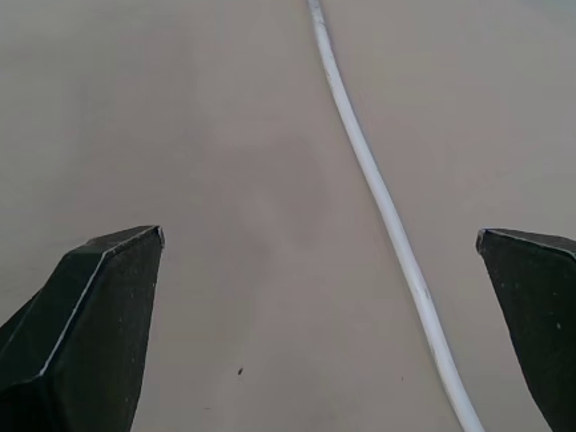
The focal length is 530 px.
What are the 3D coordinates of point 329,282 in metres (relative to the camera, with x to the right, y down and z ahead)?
(0.017, 0.027, 0.215)

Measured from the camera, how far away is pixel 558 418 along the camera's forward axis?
0.080 metres

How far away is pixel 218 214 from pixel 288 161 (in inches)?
1.67

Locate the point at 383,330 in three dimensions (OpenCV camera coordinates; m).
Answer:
(0.038, 0.045, 0.210)

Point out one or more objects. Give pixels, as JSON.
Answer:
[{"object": "cable", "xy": [369, 161]}]

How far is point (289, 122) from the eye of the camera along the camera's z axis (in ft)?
0.815

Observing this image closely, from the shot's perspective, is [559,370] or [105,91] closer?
[559,370]

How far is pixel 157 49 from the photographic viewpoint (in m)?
0.253

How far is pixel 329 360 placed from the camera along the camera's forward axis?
0.651 feet

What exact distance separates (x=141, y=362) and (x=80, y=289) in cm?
2.5

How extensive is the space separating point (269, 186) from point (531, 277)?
0.154 metres

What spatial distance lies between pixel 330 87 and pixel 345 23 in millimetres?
49

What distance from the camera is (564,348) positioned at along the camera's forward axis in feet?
0.254

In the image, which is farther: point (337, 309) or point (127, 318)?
point (337, 309)

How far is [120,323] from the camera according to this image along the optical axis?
0.258 feet

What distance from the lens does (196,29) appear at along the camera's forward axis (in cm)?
26.3

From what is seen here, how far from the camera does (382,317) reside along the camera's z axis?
8.38 inches

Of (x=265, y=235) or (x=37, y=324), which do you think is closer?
(x=37, y=324)
